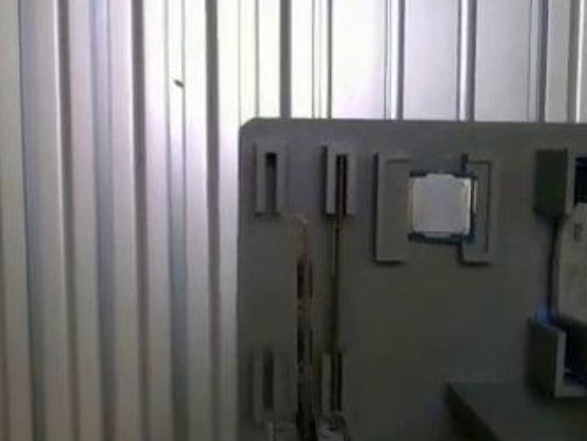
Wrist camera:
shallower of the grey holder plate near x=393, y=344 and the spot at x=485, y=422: The spot at x=485, y=422
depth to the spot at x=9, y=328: 37 cm
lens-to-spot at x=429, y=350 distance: 39 cm
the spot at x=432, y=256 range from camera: 38 cm
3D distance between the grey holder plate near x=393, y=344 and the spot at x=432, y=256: 5 cm
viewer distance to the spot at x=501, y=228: 38 cm
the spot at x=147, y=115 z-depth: 37 cm
